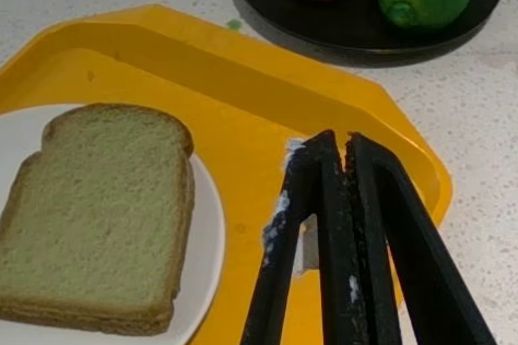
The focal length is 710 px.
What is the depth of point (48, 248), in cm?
37.6
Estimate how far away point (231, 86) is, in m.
0.464
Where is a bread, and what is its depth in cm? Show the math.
Position in the image: (90, 215)
Edges: (5, 201), (188, 234)
Size in the image = sqrt((188 - 5)^2 + (234 - 201)^2) = 186 px
Actual size: about 10.5 cm
Depth = focal length * actual size / size in the image = 710 * 10.5 / 186 = 40.1 cm
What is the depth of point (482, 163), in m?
0.442
